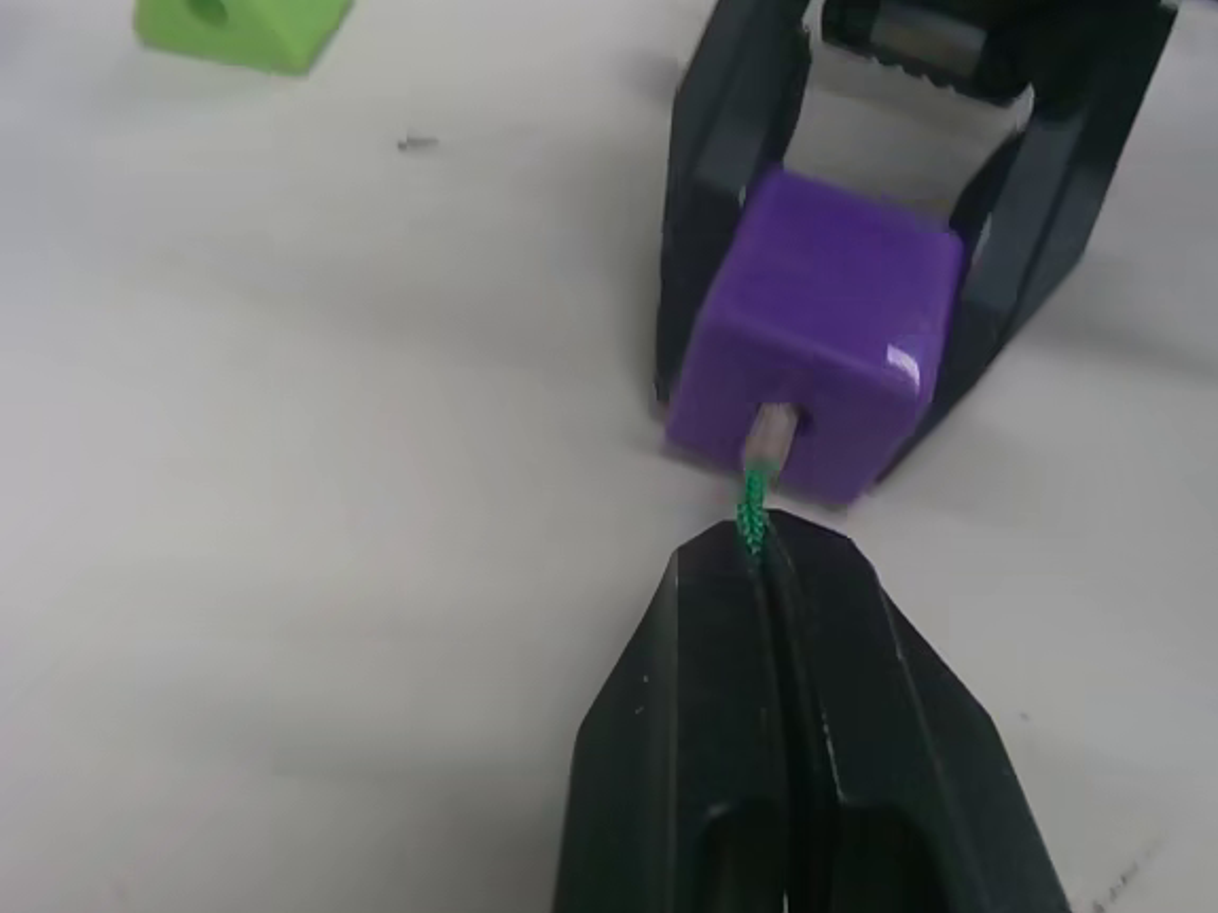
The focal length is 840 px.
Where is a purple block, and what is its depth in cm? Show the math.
Location: (827, 312)
Opposite edges: (709, 299), (935, 382)
Size in the image = √((935 − 709)² + (382 − 299)²) = 241 px
True size ≈ 3.0 cm
Distance = focal length × true size ÷ size in the image = 840 × 3.0 ÷ 241 = 10.5 cm
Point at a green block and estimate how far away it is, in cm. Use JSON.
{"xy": [265, 15], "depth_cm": 14.4}
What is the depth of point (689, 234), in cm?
11.6
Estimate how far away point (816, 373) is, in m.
0.10
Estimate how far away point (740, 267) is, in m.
0.11
